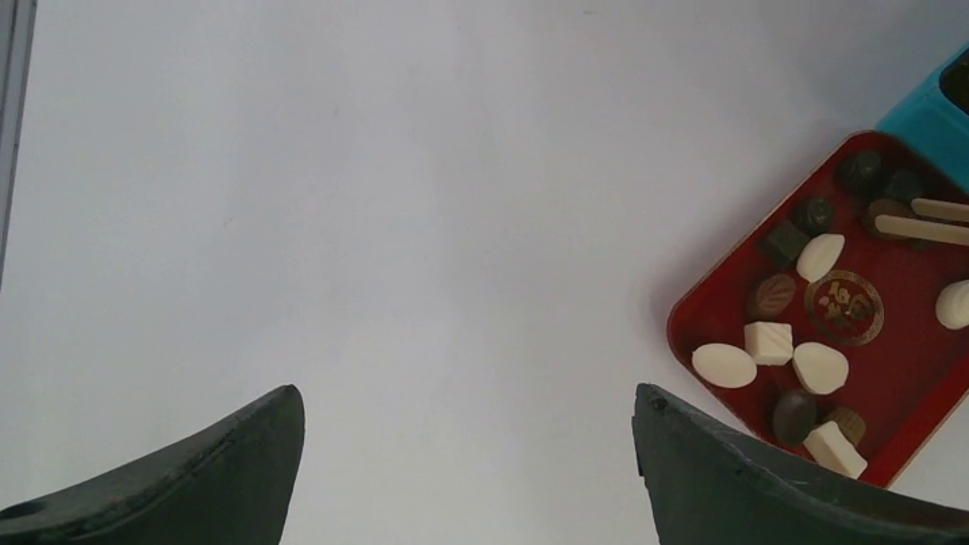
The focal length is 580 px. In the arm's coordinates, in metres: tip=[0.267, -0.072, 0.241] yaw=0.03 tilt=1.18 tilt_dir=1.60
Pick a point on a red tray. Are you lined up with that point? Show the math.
Red tray: at (922, 364)
Going straight down, the gripper lands at: (468, 461)
Error right in the picture ≈ 0.303 m
Error up in the picture ≈ 0.063 m
Picture right, in the arm's axes = (cos(yaw), sin(yaw)) = (cos(0.03), sin(0.03)) = (1.000, 0.030)
Picture up, in the arm's axes = (-sin(yaw), cos(yaw)) = (-0.030, 1.000)
Move = error right × picture right + error up × picture up = 0.303 × (1.000, 0.030) + 0.063 × (-0.030, 1.000) = (0.301, 0.072) m
Goal = tip + move = (0.267, -0.072) + (0.301, 0.072) = (0.568, 0.000) m
Length of the move = √(0.301² + 0.072²) = 0.309 m
Lined up (within 0.02 m)? 0.309 ≥ 0.02, so no
